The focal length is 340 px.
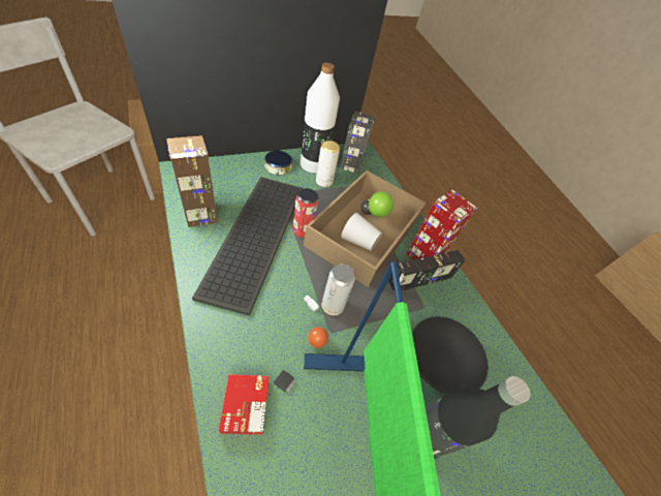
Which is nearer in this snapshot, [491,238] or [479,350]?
[479,350]

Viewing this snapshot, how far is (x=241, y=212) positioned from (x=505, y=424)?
0.776 metres

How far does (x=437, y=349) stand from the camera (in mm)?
750

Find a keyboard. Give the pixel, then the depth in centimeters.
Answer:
[249,248], 82.6 centimeters

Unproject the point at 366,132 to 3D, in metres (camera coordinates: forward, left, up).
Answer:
(0.991, -0.105, 0.339)

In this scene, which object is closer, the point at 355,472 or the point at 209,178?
the point at 355,472

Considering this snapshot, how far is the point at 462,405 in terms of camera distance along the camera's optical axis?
475mm

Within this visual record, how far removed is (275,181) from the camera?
0.998 metres

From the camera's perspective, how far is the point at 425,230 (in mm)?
827

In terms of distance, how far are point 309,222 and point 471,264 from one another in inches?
63.58

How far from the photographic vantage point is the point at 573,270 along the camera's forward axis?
2.253m

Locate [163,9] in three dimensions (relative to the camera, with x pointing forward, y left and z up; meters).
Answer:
(0.820, 0.407, 0.581)

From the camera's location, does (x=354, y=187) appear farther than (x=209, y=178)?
Yes

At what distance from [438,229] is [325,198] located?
1.168 feet

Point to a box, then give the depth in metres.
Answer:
(428,270), 0.793 metres

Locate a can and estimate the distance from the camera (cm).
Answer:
(338,289), 67.7 cm

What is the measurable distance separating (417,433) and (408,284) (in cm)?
53.6

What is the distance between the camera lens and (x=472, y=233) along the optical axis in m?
2.325

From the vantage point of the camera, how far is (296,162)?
109.0 centimetres

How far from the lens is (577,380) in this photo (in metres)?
1.747
